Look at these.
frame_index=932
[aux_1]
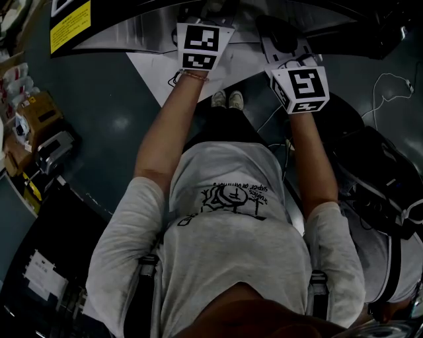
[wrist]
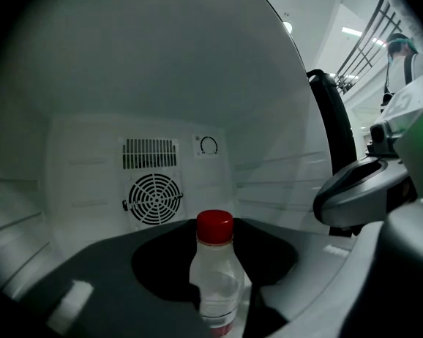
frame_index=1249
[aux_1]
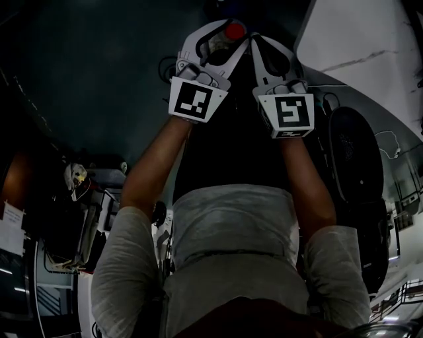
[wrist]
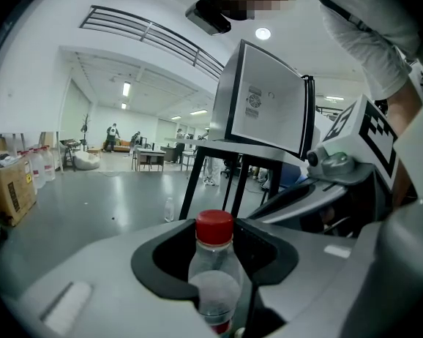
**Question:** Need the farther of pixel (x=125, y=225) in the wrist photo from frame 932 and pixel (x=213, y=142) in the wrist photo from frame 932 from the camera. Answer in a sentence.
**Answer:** That's pixel (x=213, y=142) in the wrist photo from frame 932.

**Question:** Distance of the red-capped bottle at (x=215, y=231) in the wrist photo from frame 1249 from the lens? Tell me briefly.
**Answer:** Estimated at 7.4 cm.

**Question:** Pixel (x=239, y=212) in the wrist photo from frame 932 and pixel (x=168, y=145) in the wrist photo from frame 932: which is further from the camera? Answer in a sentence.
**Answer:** That's pixel (x=239, y=212) in the wrist photo from frame 932.

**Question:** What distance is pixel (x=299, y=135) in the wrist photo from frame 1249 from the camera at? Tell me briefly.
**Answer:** Approximately 46.3 cm.

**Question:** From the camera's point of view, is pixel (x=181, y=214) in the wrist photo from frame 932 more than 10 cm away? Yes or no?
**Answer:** yes

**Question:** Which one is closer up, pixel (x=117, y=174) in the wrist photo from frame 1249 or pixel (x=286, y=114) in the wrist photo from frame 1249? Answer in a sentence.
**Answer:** It's pixel (x=286, y=114) in the wrist photo from frame 1249.

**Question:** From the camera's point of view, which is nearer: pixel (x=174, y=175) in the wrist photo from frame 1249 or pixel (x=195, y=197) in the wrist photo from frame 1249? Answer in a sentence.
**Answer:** Pixel (x=195, y=197) in the wrist photo from frame 1249 is closest.

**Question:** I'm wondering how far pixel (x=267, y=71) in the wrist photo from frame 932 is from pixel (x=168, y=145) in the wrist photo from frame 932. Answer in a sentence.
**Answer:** The distance is about 19.1 cm.

